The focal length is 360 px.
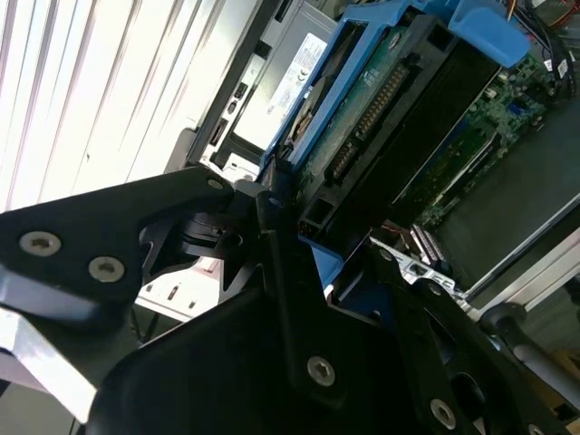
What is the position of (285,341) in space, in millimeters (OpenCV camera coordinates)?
(-1, 25, 70)

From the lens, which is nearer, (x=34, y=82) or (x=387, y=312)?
(x=387, y=312)

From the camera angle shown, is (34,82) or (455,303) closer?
(455,303)

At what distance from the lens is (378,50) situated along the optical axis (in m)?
0.125

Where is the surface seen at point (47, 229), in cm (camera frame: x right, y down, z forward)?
(-4.9, 0.3, 7.2)

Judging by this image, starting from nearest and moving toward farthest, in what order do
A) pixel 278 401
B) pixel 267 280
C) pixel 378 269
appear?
pixel 278 401 < pixel 267 280 < pixel 378 269

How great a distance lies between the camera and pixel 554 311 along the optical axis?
1862mm

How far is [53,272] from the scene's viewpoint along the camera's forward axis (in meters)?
0.065

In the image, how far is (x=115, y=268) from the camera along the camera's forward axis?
7.2 cm

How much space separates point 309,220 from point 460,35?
70 millimetres

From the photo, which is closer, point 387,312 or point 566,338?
point 387,312

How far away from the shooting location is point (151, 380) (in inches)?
2.28

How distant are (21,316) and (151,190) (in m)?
0.043

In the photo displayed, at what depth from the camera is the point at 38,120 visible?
46.7 cm

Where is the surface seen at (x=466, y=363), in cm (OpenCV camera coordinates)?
(4.9, 4.1, 9.8)

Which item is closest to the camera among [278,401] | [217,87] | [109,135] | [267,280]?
[278,401]

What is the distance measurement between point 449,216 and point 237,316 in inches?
20.02

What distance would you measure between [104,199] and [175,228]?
2.4 cm

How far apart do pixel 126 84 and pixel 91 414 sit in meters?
0.470

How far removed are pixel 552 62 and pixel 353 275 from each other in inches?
14.82

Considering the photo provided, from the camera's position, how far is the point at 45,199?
20.88 inches

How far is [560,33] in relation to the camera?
35.5 cm

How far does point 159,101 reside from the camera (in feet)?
1.500
